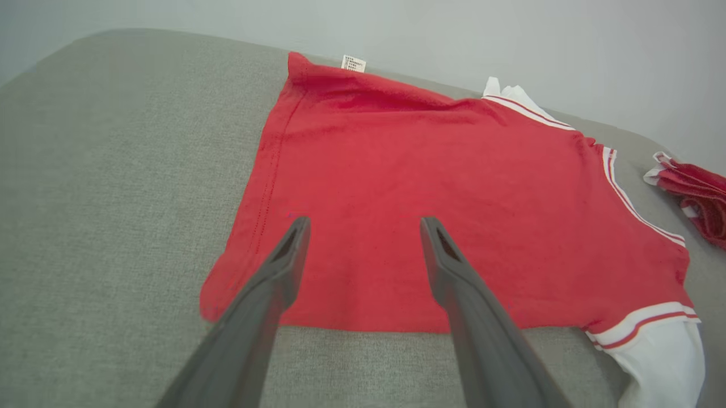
depth at point <264, 110> (centimeters): 27.3
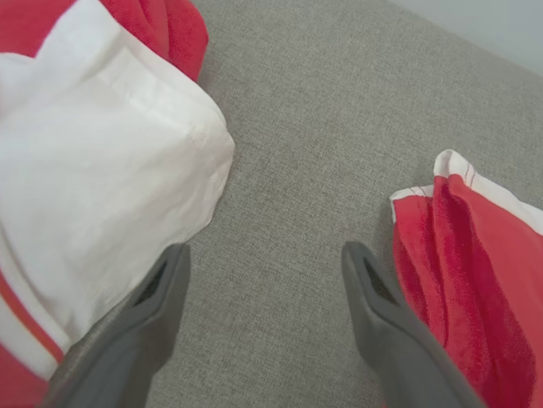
depth at point <266, 259> (centimeters): 19.1
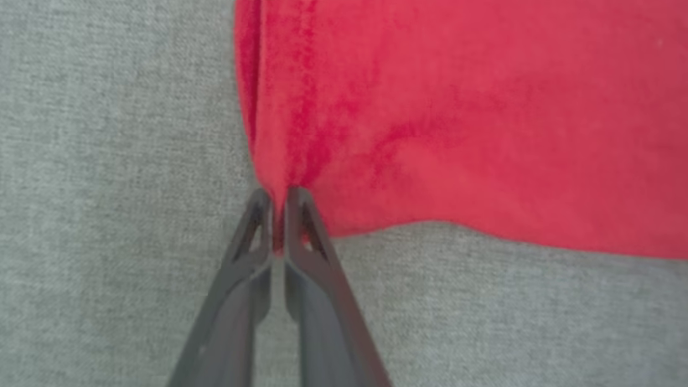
depth at point <496, 352> (centimeters): 11.7
